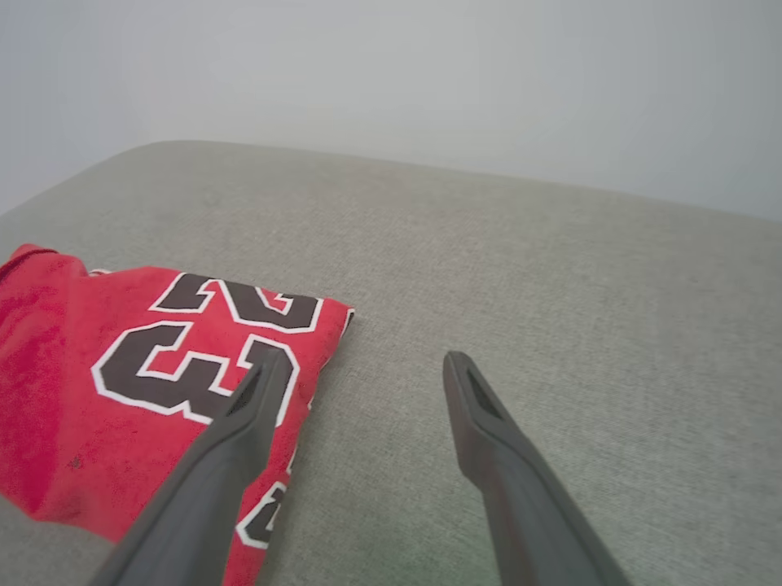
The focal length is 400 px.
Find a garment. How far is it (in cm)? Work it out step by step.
Position in the image: (89, 365)
Edges: (70, 523), (157, 268)
Size in the image = √((157 - 70)² + (523 - 268)²) = 269 px
Physical size ≈ 12.2 cm
Depth = focal length × physical size / size in the image = 400 × 12.2 / 269 = 18.1 cm
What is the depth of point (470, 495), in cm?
16.8
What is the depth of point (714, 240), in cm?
26.7
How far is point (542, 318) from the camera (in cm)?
22.6
